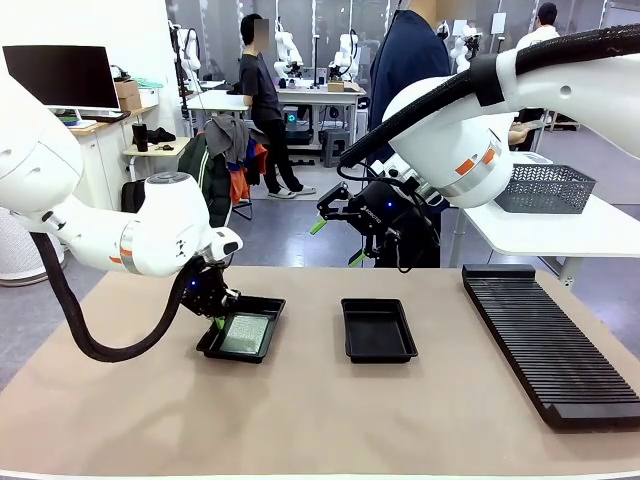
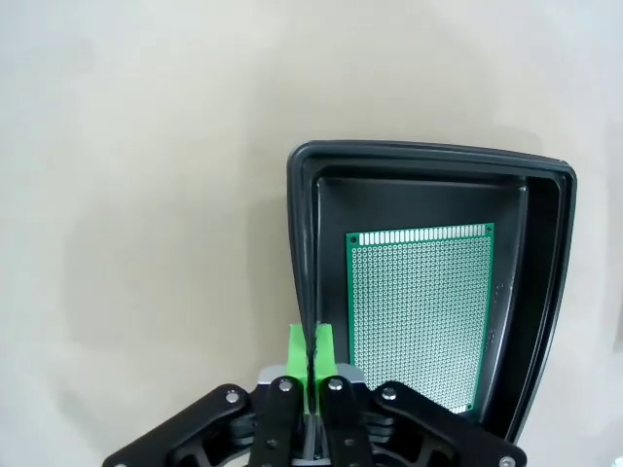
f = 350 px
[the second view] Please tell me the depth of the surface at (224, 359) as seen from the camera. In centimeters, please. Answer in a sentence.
From where the picture was taken, the surface at (224, 359) is about 17cm away.
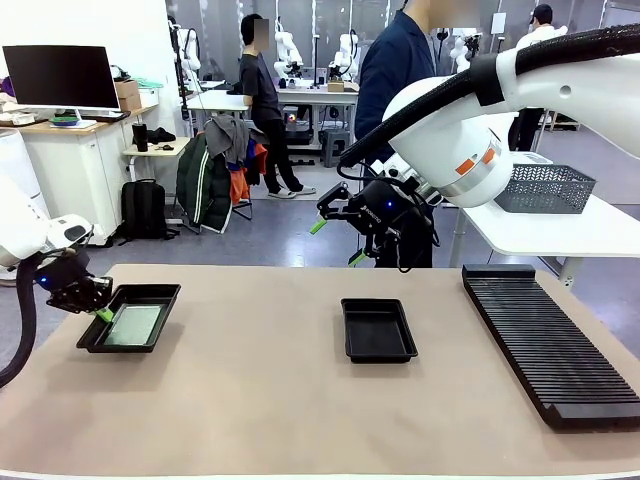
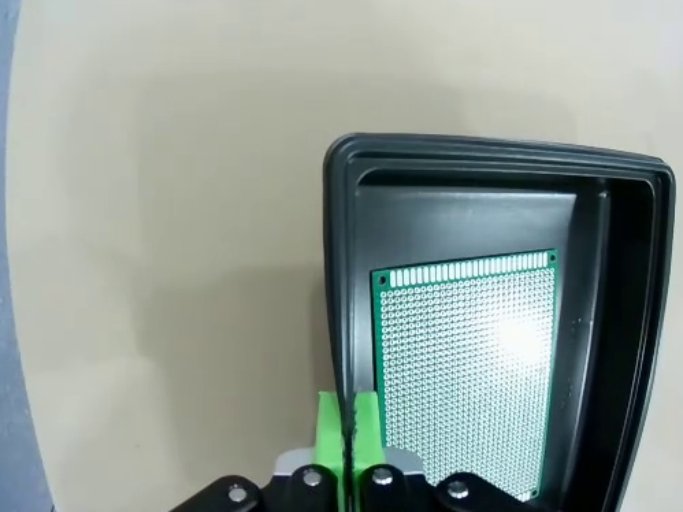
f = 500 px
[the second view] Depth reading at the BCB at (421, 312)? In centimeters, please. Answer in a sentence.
The BCB at (421, 312) has a depth from the camera of 16cm.
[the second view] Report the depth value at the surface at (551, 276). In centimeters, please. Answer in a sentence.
The camera sees the surface at (551, 276) at a depth of 14cm.
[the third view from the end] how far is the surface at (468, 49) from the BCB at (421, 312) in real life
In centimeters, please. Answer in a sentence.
Between the BCB at (421, 312) and the surface at (468, 49), the distance is 14cm.
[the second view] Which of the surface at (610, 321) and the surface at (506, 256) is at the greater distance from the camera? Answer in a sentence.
Comparing the surface at (506, 256) and the surface at (610, 321), the more distant object is the surface at (610, 321).
